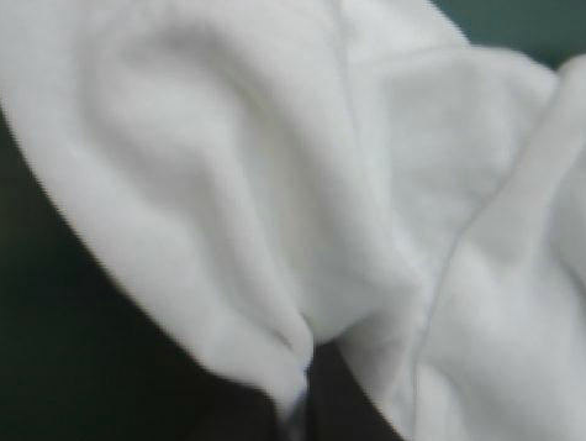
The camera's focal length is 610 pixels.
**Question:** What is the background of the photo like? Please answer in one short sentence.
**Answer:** The background is dark green and partly in deep shadow.

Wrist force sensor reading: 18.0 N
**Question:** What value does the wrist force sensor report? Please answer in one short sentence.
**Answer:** The wrist force sensor reports 18.0 N.

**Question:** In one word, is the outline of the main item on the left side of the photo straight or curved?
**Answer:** Curved

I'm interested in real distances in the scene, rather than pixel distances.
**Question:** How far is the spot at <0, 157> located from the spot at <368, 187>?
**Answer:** 6.4 cm

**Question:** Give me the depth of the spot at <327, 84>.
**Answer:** 9.4 cm

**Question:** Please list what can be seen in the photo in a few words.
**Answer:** Bunched white fabric, dark background

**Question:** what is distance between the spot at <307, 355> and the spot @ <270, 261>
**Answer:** 1.7 cm

